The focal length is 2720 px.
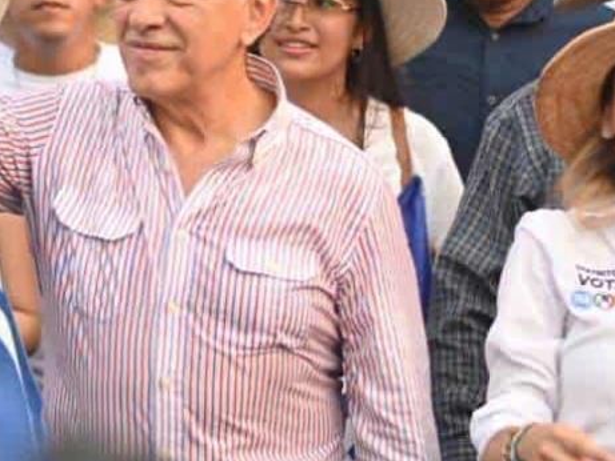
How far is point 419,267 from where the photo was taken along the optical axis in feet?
19.6

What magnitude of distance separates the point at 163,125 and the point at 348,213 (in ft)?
1.20

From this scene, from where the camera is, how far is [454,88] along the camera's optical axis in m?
7.08

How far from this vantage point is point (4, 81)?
7.33 metres

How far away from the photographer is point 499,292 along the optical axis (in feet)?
16.0

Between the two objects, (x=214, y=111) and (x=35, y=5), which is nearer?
(x=214, y=111)

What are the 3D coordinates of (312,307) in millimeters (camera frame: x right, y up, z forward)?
(9, -131, 4669)

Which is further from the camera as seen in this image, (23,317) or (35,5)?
(35,5)

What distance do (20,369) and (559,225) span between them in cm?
131

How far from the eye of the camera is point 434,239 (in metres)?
6.26

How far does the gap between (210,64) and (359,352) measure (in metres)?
0.57

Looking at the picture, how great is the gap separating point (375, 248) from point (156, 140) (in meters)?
0.43

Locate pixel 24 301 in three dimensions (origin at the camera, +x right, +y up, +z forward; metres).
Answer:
(-0.65, -0.16, 6.20)

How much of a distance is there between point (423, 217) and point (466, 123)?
1.09m

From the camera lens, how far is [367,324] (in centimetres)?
474

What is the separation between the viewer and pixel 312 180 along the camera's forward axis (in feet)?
15.5

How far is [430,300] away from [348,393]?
794mm

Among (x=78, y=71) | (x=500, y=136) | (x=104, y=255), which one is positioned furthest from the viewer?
(x=78, y=71)

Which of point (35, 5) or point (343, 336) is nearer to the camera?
point (343, 336)

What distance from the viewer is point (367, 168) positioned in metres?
4.84

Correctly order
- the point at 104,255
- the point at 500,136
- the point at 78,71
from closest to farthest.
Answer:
the point at 104,255
the point at 500,136
the point at 78,71

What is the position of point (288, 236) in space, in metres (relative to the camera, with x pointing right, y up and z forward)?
(-0.03, -0.01, 4.67)

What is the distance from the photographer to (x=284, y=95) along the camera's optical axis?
16.1ft
